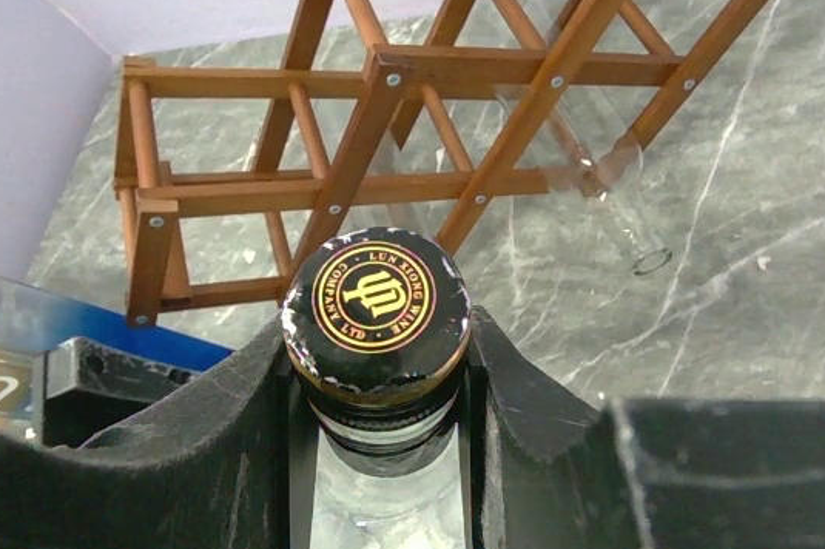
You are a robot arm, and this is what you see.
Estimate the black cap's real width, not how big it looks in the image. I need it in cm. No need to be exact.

A gripper closing on the black cap needs an opening of about 3 centimetres.

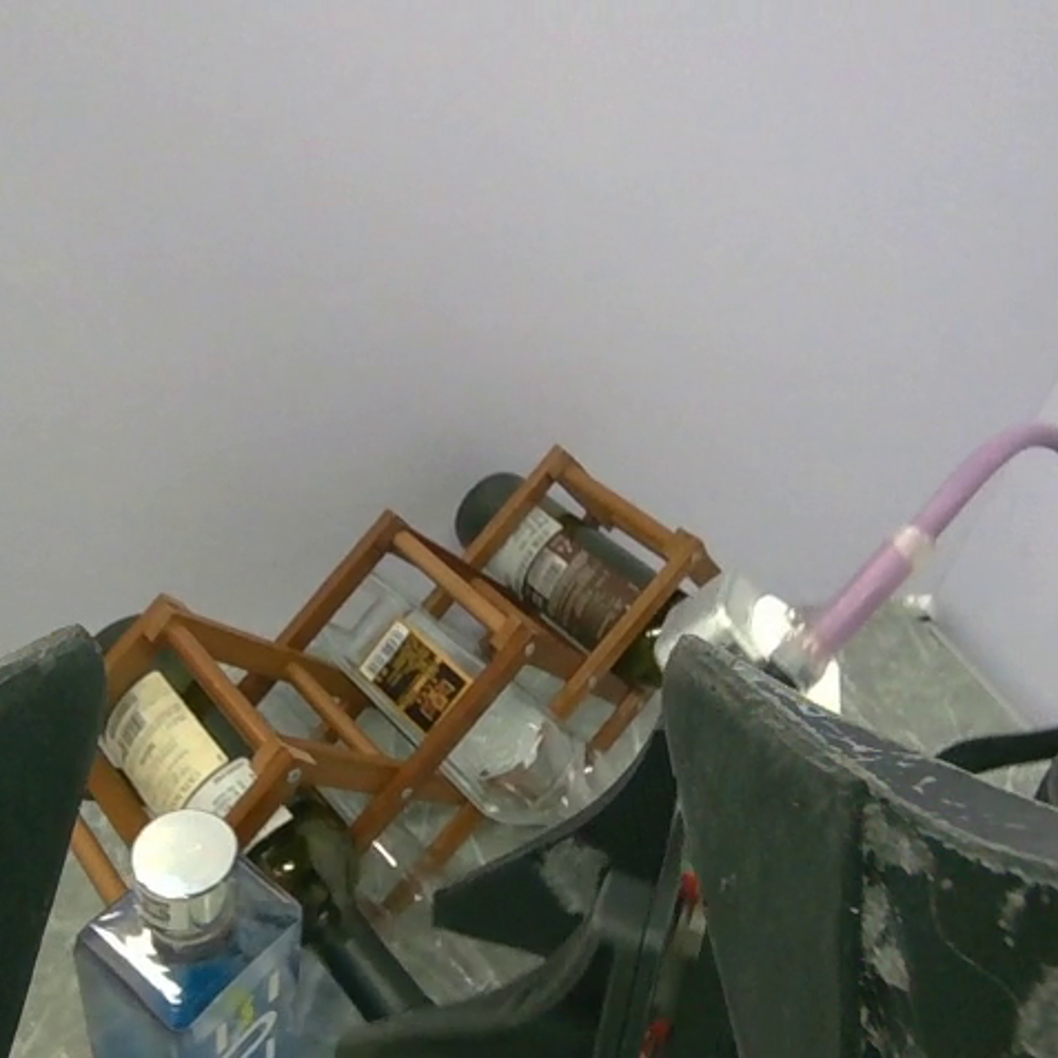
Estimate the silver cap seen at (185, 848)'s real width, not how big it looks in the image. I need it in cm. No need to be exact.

A gripper closing on the silver cap seen at (185, 848) needs an opening of about 3 centimetres.

